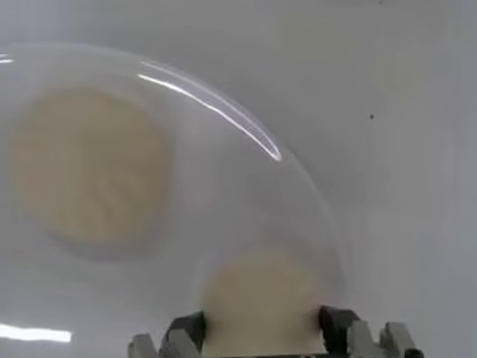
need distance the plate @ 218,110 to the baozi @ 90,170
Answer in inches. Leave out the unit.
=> 3.4
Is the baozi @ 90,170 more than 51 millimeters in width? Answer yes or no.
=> Yes
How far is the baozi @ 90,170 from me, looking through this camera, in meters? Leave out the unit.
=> 0.244
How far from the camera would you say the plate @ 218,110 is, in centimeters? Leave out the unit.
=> 24.5
